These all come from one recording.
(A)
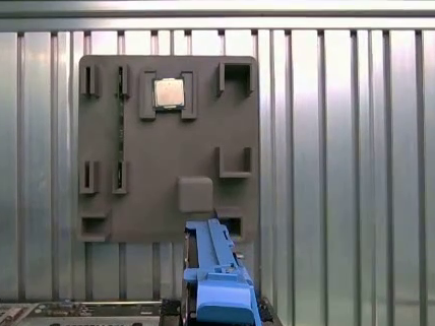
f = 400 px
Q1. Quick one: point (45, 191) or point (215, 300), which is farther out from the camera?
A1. Point (45, 191).

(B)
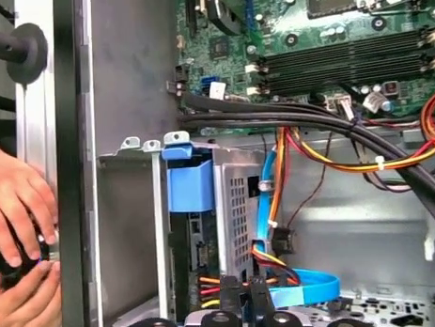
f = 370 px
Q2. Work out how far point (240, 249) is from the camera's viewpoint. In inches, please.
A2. 10 inches.

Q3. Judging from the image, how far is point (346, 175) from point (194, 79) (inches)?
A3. 7 inches.

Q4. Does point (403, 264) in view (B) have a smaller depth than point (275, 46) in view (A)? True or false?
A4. True.

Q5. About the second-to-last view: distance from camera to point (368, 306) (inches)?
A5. 19 inches.

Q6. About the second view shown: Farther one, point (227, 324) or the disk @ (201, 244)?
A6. The disk @ (201, 244).

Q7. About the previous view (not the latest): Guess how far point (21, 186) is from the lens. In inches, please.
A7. 18 inches.

